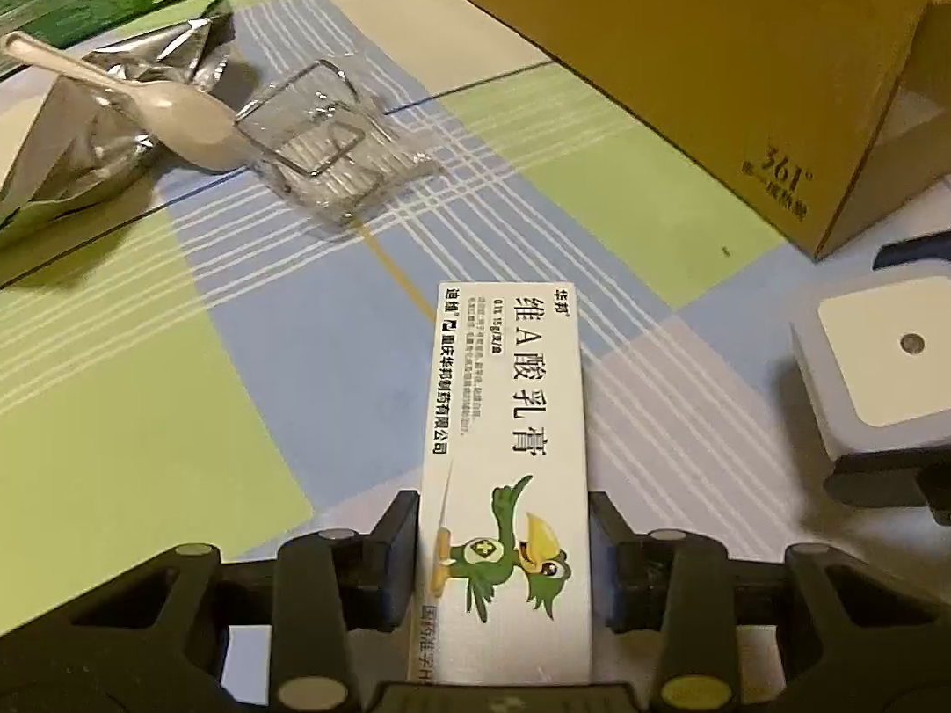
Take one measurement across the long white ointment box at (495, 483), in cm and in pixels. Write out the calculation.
Actual span ≈ 3.7 cm
Edge pixels: (420, 483), (587, 483)
Apparent span = 587 - 420 = 167 px
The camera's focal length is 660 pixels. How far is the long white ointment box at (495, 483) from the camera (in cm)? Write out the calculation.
Depth = focal length · actual span / apparent span = 660 · 3.7 / 167 = 14.6 cm
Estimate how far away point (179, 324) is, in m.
0.22
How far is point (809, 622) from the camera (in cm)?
7.2
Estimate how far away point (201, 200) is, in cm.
25.7
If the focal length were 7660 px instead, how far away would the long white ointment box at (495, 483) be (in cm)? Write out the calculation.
Depth = focal length · actual span / apparent span = 7660 · 3.7 / 167 = 169.7 cm
